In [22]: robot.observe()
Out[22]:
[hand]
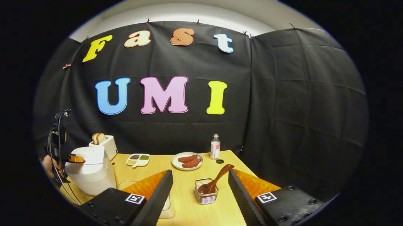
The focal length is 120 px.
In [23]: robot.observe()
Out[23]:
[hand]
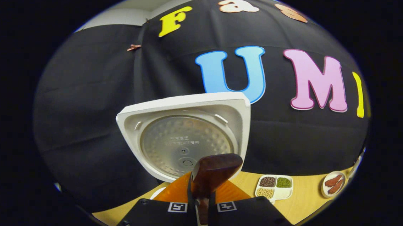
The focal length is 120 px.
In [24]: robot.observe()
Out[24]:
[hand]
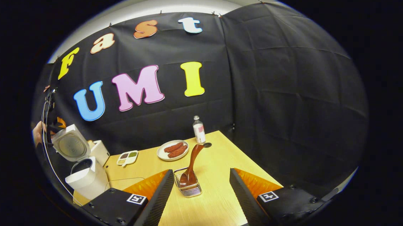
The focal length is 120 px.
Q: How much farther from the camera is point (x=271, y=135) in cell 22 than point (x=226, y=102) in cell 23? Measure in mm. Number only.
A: 679
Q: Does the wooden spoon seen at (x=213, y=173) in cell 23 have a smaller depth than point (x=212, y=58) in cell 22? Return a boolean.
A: true
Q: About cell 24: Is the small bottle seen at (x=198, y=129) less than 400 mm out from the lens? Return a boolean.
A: false
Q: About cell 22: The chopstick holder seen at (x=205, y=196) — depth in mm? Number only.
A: 285
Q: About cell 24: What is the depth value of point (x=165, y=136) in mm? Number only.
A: 839
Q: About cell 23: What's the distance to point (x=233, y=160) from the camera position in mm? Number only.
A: 65
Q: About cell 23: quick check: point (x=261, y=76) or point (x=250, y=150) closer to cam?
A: point (x=261, y=76)
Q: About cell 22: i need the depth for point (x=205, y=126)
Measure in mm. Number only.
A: 912
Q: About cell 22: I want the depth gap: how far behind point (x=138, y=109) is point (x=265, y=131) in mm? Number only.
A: 146
